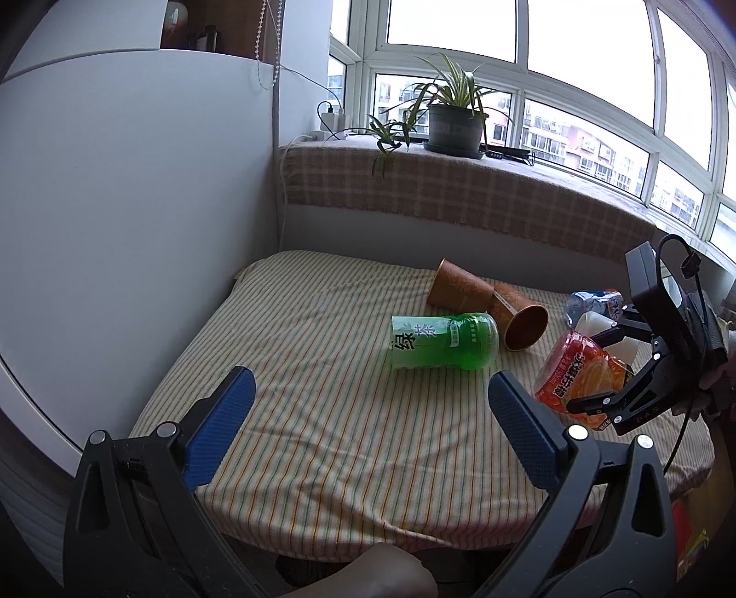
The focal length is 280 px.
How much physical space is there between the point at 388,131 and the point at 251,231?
33.1cm

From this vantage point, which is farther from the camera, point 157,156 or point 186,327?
point 186,327

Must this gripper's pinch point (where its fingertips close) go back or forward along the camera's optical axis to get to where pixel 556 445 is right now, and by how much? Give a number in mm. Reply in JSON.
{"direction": "back", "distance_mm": 73}

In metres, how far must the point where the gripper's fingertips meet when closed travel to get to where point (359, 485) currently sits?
0.143

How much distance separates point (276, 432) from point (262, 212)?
0.465 meters

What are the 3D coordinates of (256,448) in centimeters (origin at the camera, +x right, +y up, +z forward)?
(-10.3, -14.2, 21.6)

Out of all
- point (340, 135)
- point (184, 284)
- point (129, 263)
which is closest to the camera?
point (129, 263)

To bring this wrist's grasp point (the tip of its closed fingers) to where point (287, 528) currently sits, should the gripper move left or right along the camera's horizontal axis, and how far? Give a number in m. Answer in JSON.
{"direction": "left", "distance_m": 0.064}

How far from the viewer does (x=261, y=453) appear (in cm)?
21.2

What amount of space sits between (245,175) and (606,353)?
0.605 meters

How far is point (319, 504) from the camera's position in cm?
17.9

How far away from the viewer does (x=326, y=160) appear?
53.0 cm

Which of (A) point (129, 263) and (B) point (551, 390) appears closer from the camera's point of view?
(B) point (551, 390)

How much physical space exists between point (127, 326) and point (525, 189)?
27.55 inches

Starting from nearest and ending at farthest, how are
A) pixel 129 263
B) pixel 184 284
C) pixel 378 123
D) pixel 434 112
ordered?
pixel 129 263
pixel 184 284
pixel 378 123
pixel 434 112

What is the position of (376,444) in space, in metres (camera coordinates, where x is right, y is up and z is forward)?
(0.006, -0.139, 0.234)

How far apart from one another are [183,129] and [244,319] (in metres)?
0.291

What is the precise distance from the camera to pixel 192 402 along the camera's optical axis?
244 millimetres

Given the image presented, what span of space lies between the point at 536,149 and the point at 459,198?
0.906m

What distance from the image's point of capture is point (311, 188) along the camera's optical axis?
0.569 metres

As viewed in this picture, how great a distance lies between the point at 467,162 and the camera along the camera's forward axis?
483 millimetres

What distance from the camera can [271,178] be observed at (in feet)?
1.831

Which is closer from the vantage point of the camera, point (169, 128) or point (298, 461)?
point (298, 461)

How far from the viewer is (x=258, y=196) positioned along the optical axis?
0.527 m

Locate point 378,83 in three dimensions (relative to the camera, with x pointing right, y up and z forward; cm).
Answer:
(4.0, 92.5, 101.1)

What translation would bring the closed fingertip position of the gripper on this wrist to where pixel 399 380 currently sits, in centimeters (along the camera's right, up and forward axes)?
(3.3, -6.1, 16.8)

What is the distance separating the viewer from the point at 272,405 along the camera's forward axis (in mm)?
258
